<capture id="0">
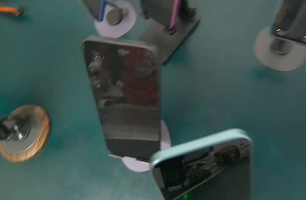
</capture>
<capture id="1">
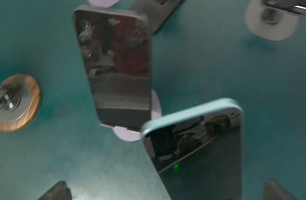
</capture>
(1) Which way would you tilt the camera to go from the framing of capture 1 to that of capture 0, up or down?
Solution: up
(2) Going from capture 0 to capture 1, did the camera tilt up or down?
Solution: down
